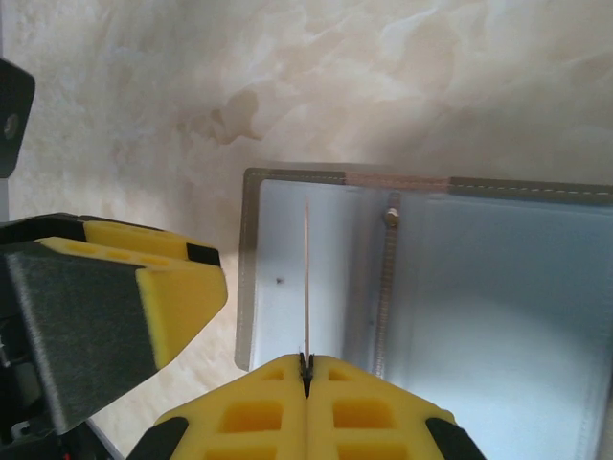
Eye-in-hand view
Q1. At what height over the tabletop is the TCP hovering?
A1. The drop is 0.061 m.

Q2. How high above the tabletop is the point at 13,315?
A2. It's 0.104 m up.

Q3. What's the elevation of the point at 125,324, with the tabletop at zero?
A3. It's 0.079 m up.

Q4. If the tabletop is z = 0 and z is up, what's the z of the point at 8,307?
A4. Its height is 0.105 m.

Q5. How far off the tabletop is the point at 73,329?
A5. It's 0.092 m up.

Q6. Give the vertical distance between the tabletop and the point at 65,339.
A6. Its height is 0.093 m.

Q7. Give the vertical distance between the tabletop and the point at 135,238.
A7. Its height is 0.051 m.

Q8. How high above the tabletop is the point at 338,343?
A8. It's 0.000 m up.

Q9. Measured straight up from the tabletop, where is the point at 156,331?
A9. Its height is 0.070 m.

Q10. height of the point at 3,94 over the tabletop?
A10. Its height is 0.097 m.

